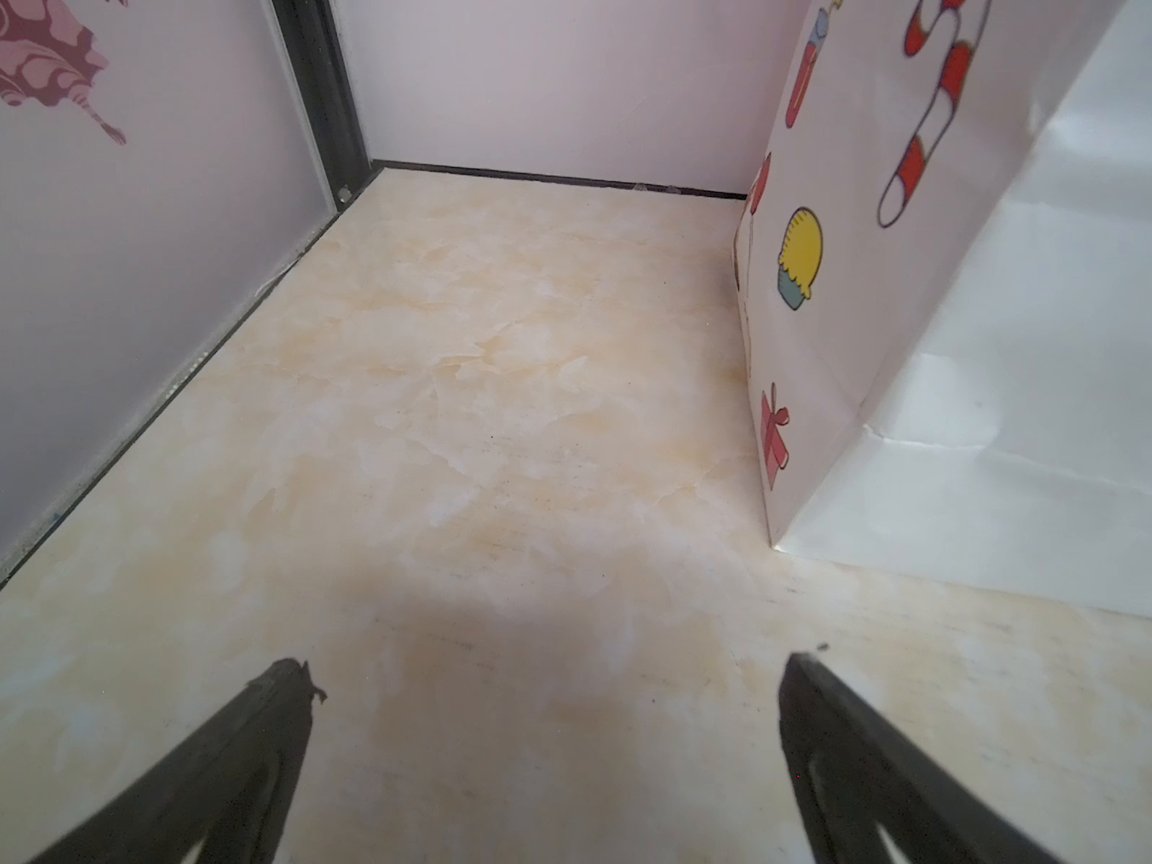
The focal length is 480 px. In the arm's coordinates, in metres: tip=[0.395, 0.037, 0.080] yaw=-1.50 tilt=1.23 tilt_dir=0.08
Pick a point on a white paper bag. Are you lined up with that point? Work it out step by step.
White paper bag: pixel (979, 244)
Spot straight below the gripper: (537, 767)
Gap right in the picture: about 0.094 m
Gap up in the picture: about 0.065 m
Picture right, in the arm's axes = (cos(yaw), sin(yaw)) = (cos(-1.50), sin(-1.50)) = (0.071, -0.997)
Picture up, in the arm's axes = (-sin(yaw), cos(yaw)) = (0.997, 0.071)
Move = gap right * picture right + gap up * picture up = 0.094 * (0.071, -0.997) + 0.065 * (0.997, 0.071) = (0.071, -0.089) m
New position = tip + move = (0.395, 0.037) + (0.071, -0.089) = (0.466, -0.052) m
Distance to move = sqrt(0.071^2 + (-0.089)^2) = 0.114 m
Lined up (within 0.02 m)? 0.114 >= 0.02, so no
